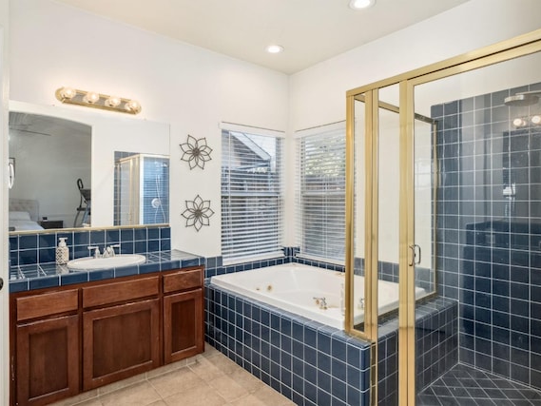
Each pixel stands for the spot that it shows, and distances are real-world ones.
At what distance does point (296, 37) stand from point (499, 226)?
231 centimetres

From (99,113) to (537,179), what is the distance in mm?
3028

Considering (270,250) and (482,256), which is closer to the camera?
(482,256)

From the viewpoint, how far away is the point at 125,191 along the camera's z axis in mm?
2965

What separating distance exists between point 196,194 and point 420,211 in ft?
6.98

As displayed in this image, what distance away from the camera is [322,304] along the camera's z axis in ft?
10.9

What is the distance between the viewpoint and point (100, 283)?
2.38m

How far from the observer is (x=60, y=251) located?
2585mm

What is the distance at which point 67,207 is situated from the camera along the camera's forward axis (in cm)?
268

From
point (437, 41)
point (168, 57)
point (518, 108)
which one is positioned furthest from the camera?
point (168, 57)

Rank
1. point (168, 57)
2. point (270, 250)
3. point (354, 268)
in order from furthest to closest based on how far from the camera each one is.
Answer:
point (270, 250)
point (168, 57)
point (354, 268)

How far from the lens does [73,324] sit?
7.47 ft

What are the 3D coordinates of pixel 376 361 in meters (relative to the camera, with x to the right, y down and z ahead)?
(0.61, 0.92, 1.95)

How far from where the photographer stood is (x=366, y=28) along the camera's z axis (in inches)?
115

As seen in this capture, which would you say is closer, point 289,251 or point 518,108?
point 518,108

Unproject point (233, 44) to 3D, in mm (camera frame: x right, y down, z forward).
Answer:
(-353, -1521, 3258)

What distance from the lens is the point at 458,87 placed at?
1885 mm

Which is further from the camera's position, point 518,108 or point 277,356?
point 277,356

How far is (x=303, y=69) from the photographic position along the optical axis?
3.86 metres

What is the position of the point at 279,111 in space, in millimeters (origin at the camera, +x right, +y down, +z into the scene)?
(103, -1074, 3991)

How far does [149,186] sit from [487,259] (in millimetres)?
2647

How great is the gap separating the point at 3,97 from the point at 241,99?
2365 millimetres

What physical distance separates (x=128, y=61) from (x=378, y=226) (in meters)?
2.50
